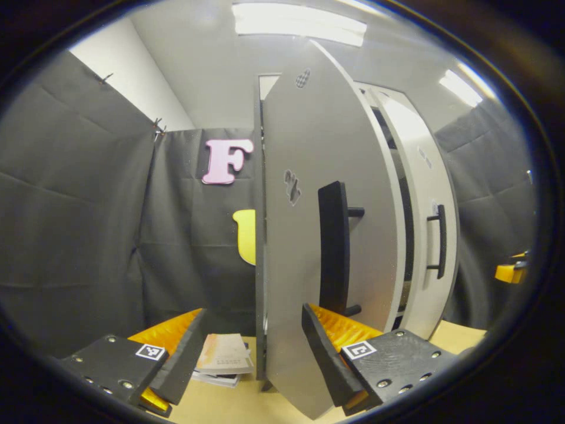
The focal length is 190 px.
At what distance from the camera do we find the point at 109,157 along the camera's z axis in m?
0.578

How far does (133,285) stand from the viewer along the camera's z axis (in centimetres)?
64.7

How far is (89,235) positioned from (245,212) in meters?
0.798

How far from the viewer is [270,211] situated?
37.8cm

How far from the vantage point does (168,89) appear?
150.7 cm

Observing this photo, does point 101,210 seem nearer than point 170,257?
Yes

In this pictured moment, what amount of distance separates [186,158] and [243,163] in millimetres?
359

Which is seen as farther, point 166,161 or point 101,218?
point 166,161

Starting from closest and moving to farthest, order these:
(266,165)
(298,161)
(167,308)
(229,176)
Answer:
(298,161), (266,165), (167,308), (229,176)

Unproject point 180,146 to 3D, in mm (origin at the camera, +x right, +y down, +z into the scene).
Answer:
(-627, -482, 1006)

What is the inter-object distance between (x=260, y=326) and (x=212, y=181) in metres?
0.909

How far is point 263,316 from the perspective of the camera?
35.3 centimetres

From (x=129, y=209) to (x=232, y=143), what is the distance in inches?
30.67

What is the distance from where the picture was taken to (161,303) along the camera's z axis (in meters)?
0.727

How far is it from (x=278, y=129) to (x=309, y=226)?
9.46 inches

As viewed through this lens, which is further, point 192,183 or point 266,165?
point 192,183

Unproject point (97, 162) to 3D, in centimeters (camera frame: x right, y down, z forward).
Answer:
(-80.6, -26.6, 50.3)

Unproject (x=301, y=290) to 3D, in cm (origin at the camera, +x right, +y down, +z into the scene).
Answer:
(3.1, 12.2, 24.2)

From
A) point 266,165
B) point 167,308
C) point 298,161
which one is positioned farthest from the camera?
point 167,308

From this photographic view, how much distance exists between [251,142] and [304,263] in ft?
3.616

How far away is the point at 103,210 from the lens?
0.552 m

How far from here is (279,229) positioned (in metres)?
0.334

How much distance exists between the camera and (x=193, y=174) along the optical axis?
99.0 cm
